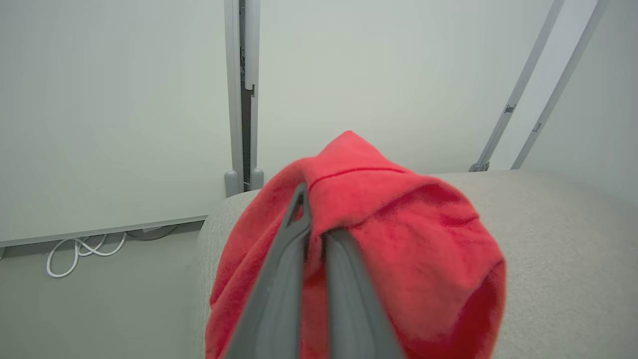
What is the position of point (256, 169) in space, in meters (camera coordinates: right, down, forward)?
(-0.190, -0.026, 0.773)

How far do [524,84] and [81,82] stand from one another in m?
1.424

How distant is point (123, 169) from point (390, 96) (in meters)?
0.802

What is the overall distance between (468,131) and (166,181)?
112.2 cm

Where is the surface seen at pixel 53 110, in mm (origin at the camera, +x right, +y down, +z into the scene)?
(-585, -151, 509)

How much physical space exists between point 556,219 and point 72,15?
42.42 inches

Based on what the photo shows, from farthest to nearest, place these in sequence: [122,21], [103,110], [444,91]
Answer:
1. [444,91]
2. [103,110]
3. [122,21]

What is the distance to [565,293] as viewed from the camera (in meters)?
0.332

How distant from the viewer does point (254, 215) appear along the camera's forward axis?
0.431ft

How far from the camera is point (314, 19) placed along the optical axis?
0.595 meters

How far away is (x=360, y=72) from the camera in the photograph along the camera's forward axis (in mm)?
708

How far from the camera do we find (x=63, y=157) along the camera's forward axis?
1.845 feet

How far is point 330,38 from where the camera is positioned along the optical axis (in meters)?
0.631

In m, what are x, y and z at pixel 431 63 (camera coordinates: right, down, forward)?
(0.369, -0.368, 0.763)

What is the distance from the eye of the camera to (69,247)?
2.318 ft

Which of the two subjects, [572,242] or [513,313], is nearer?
[513,313]

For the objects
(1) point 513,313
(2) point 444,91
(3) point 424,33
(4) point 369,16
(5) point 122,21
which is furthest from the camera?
(2) point 444,91

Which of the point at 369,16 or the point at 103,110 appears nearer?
the point at 103,110

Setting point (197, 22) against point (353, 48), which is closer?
point (197, 22)

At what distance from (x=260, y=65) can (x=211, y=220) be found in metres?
0.407

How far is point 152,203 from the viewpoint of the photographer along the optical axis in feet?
2.330

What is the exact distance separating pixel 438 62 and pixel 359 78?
284 mm

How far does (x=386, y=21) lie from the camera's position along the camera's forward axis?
2.135ft
